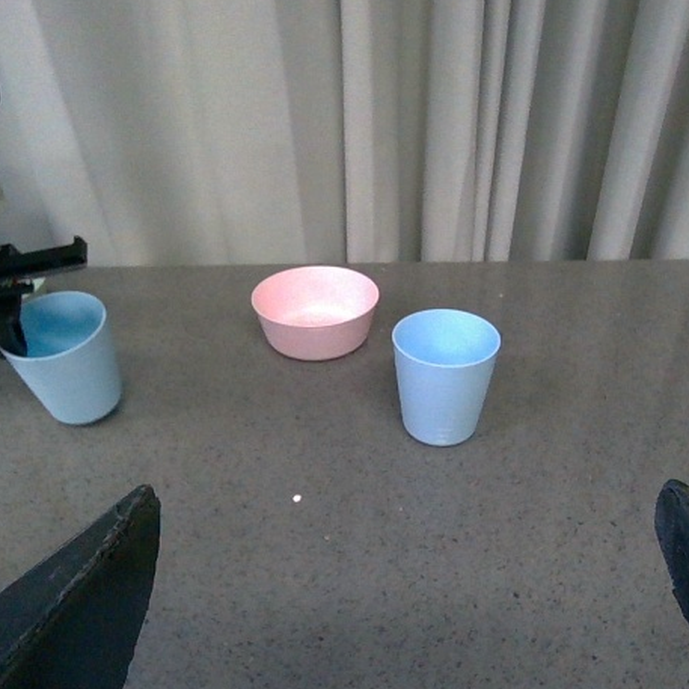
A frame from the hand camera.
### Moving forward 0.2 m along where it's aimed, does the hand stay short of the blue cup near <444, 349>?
Yes.

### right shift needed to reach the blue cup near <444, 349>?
Yes.

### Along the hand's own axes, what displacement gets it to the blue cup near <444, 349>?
Right 0.060 m / down 0.156 m / forward 0.340 m.

